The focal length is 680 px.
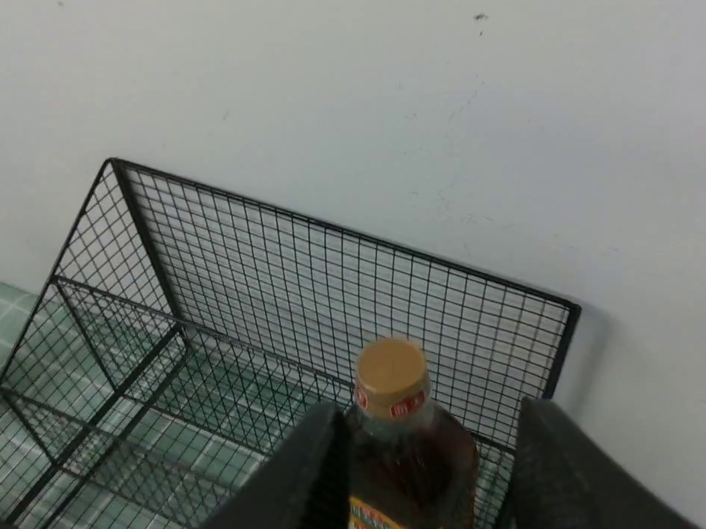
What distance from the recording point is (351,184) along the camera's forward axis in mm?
446

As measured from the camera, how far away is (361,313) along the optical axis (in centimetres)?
54.8

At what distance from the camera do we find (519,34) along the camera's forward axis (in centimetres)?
31.7

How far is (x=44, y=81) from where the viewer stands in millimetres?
505

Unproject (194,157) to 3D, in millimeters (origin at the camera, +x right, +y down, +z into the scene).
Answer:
(-112, -76, 497)

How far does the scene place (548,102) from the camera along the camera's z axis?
13.21 inches

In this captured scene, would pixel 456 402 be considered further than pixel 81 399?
No

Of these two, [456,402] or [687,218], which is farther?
[456,402]

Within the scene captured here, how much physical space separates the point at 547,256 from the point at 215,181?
247mm

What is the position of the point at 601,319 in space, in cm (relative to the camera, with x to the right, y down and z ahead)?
(16.1, 3.5, 42.9)

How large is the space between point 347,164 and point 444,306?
0.427ft

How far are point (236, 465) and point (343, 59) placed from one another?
0.40 metres

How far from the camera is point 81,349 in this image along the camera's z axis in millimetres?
760

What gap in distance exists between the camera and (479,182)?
395 millimetres

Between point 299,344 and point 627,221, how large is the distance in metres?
0.34

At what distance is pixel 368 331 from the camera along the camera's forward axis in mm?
561

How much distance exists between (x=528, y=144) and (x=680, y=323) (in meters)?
0.15

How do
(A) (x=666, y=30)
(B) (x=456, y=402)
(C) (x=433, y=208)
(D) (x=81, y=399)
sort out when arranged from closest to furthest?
(A) (x=666, y=30) → (C) (x=433, y=208) → (B) (x=456, y=402) → (D) (x=81, y=399)

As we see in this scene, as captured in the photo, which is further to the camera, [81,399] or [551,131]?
[81,399]

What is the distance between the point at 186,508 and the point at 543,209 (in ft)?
1.36

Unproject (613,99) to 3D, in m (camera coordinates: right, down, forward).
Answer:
(0.124, -0.079, 0.318)

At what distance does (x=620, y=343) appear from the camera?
438 millimetres

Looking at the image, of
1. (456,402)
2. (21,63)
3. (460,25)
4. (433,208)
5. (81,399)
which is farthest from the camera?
(81,399)
